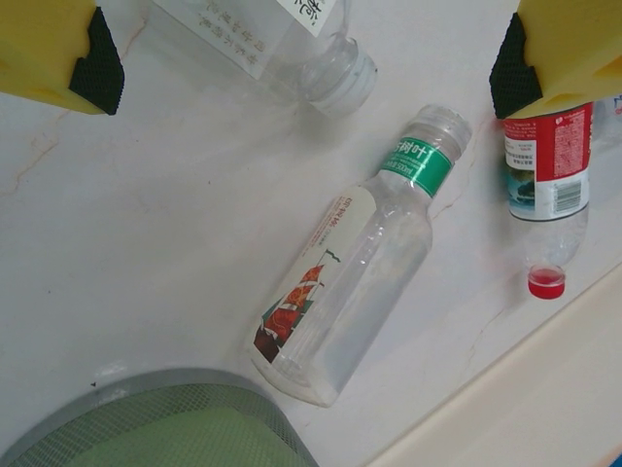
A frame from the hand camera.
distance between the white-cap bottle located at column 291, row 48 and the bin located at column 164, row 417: 22.3 cm
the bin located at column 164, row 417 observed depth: 21.4 cm
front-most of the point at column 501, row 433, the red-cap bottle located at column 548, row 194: The red-cap bottle located at column 548, row 194
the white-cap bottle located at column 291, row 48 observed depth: 22.0 cm
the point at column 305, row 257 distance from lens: 24.3 cm
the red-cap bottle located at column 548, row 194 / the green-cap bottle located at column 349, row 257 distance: 19.3 cm
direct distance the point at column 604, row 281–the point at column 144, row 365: 58.9 cm
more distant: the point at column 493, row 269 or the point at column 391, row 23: The point at column 493, row 269
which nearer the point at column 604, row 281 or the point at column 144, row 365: The point at column 144, row 365
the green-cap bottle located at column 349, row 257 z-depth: 22.2 cm
